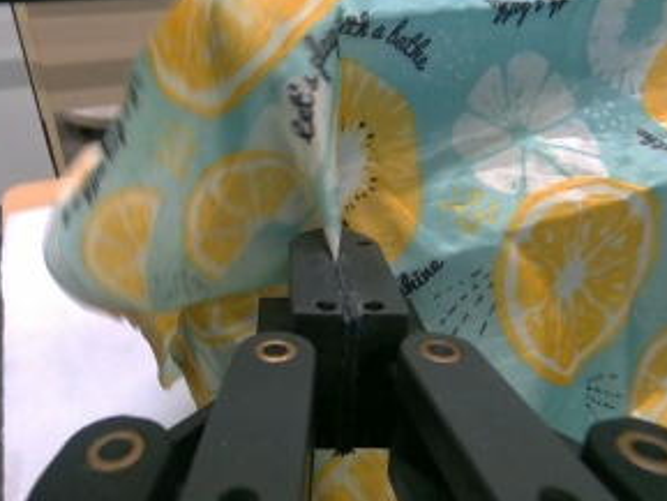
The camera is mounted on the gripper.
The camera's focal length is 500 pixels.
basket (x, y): Not in view
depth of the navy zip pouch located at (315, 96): Not in view
